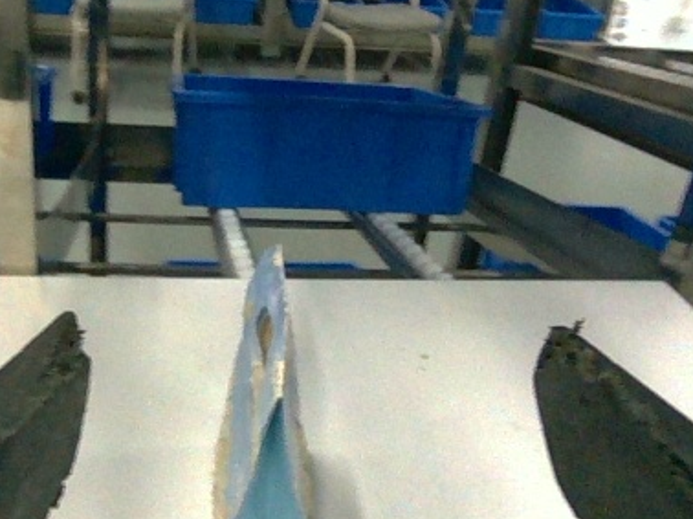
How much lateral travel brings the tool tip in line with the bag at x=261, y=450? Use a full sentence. The lateral offset of the bag at x=261, y=450 from the gripper fingertips is 0.4 cm to the left.
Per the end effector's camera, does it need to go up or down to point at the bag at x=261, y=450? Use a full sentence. For the jaws to point directly at the bag at x=261, y=450, the camera frame direction is down.
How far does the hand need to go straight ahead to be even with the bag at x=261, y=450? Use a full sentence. In the pointing direction, the distance still to close between the jaws and the bag at x=261, y=450 is 14.9 cm.
